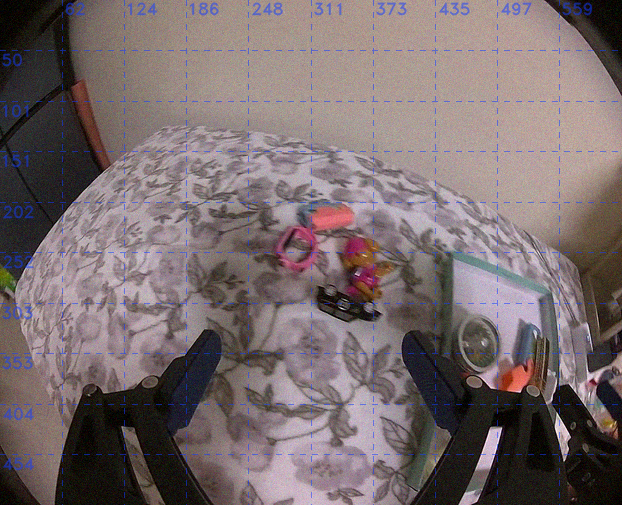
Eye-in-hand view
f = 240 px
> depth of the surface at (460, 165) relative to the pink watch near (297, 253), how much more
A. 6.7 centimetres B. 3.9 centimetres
A
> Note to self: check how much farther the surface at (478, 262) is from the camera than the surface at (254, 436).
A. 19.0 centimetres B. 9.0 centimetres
B
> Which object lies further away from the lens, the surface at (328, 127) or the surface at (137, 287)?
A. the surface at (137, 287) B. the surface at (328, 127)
B
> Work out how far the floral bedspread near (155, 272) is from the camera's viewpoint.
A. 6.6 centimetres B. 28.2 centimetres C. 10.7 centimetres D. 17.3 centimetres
B
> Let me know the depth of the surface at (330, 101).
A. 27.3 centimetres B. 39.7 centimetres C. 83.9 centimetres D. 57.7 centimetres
B
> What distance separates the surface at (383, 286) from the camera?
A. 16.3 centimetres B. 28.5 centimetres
B
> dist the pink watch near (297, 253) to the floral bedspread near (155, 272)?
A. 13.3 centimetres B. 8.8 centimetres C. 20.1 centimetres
C
